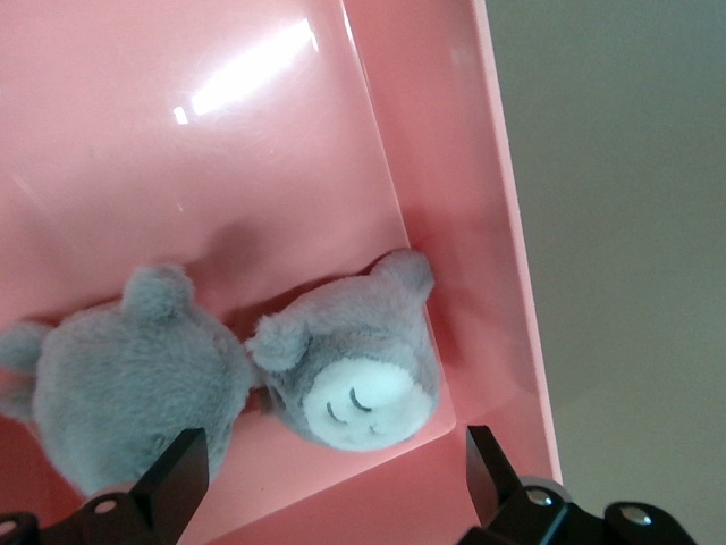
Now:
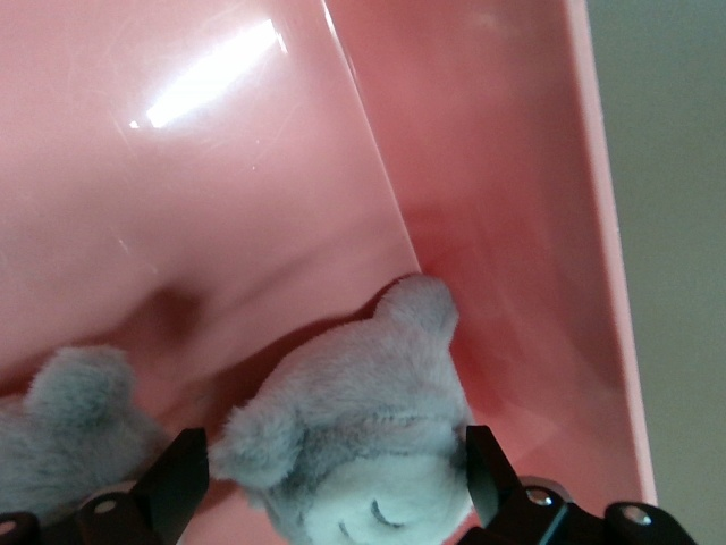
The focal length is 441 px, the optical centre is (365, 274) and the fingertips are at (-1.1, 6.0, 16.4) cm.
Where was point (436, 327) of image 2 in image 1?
[414, 286]
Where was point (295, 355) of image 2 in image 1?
[309, 293]
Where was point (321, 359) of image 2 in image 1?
[325, 294]
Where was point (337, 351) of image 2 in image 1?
[337, 290]
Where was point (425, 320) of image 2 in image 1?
[407, 281]
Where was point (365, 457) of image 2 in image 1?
[348, 357]
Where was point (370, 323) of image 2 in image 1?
[364, 277]
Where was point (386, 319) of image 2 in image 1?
[376, 276]
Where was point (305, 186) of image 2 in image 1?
[327, 174]
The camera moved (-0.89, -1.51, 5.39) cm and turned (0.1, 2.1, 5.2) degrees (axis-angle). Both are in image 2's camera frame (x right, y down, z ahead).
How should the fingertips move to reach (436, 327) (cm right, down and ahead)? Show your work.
In image 1: (414, 286)
Lens distortion: small
With the camera's turn undone = (414, 286) rotated by (-0.1, -2.1, -5.2) degrees = (399, 283)
Parallax in y = 283 - 327 = -44 px
Pixels from centre = 283 - 274 = 9 px
Depth = (focal length * move down - pixels from centre * move ahead) / parallax = (441 * (-1.51) - 9 * 5.39) / (-44) = (-665.91 - 48.51) / (-44) = -714.42 / (-44) = 16.2 cm
Right of the camera = (x - centre x) * depth / focal length = (436 - 365) * 16.2 / 441 = 2.6 cm
Down from the camera = (y - centre y) * depth / focal length = (327 - 274) * 16.2 / 441 = 1.9 cm
From the fingertips = (right, down, depth) - fingertips = (2.6, 1.9, 16.2) - (-1.1, 6.0, 16.4) = (3.7, -4.1, -0.2) cm
If I closed now, would that point be between the fingertips? no
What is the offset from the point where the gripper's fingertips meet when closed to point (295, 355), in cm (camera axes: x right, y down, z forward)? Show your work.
In image 1: (309, 293)
Lens distortion: small
With the camera's turn undone = (309, 293) rotated by (-0.1, -2.1, -5.2) degrees = (295, 300)
Parallax in y = 300 - 355 = -55 px
Pixels from centre = 300 - 274 = 26 px
Depth = (focal length * move down - pixels from centre * move ahead) / parallax = (441 * (-1.51) - 26 * 5.39) / (-55) = (-665.91 - 140.14) / (-55) = -806.05 / (-55) = 14.7 cm
Right of the camera = (x - centre x) * depth / focal length = (295 - 365) * 14.7 / 441 = -2.3 cm
Down from the camera = (y - centre y) * depth / focal length = (355 - 274) * 14.7 / 441 = 2.7 cm
From the fingertips = (right, down, depth) - fingertips = (-2.3, 2.7, 14.7) - (-1.1, 6.0, 16.4) = (-1.2, -3.3, -1.7) cm
If I closed now, would that point be between the fingertips? no
